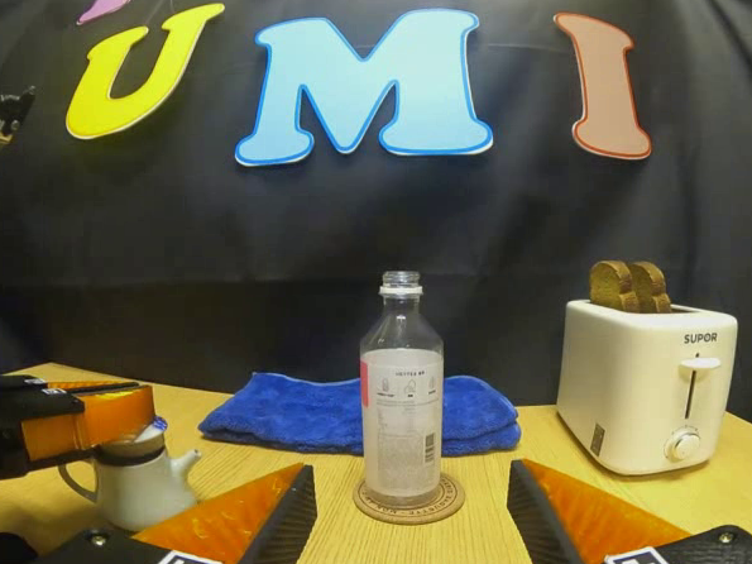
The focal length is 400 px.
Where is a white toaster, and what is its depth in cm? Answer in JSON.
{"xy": [645, 371], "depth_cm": 27.4}
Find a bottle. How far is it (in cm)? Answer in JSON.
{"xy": [403, 352], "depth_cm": 25.8}
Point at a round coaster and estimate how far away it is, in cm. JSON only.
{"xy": [437, 510], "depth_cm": 27.2}
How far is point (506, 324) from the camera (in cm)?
51.5
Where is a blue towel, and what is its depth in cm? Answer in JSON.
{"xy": [291, 415], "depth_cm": 41.3}
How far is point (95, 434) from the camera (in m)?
0.157
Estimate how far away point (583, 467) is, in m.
0.329
